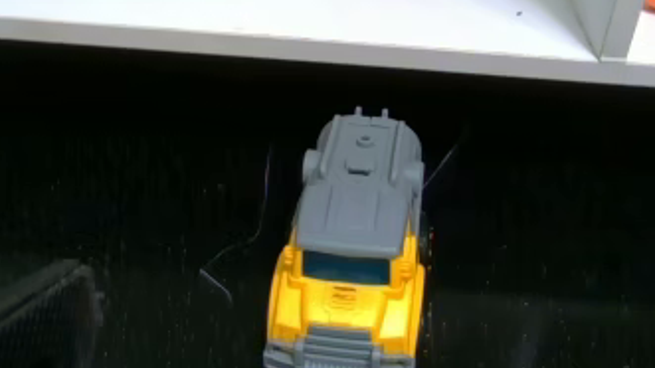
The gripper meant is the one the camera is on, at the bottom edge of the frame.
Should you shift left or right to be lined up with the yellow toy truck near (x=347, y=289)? The answer is left.
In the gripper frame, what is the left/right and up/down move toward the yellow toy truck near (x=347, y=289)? Go 1.4 cm left and 8.8 cm down.
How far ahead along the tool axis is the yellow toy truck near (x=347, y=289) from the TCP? About 11.0 cm along the axis.
